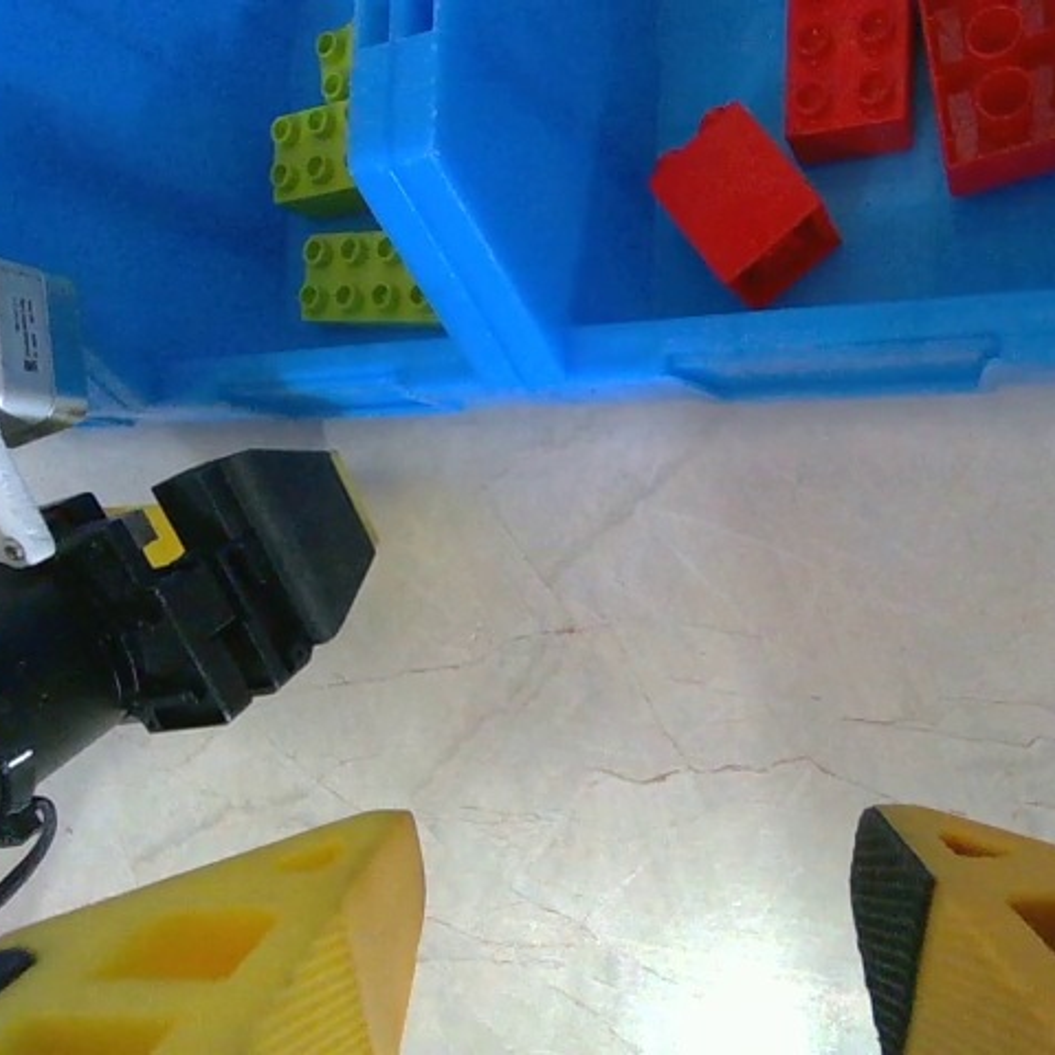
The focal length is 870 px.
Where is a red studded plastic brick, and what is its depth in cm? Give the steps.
Location: (739, 198)
Edge pixels: (690, 144), (803, 276)
Size in the image = √((803 − 690)² + (276 − 144)²) = 174 px
Actual size ≈ 4.7 cm
Distance = focal length × actual size / size in the image = 870 × 4.7 / 174 = 23.5 cm
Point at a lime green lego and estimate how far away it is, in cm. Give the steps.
Location: (359, 284)
Edge pixels: (368, 324), (371, 234)
Size in the image = √((371 − 368)² + (324 − 234)²) = 90 px
Actual size ≈ 3.2 cm
Distance = focal length × actual size / size in the image = 870 × 3.2 / 90 = 30.9 cm
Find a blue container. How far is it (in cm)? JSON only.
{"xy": [100, 126], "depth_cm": 26.3}
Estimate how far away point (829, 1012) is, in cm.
24.3
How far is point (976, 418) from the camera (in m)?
0.23
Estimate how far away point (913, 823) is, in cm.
8.4
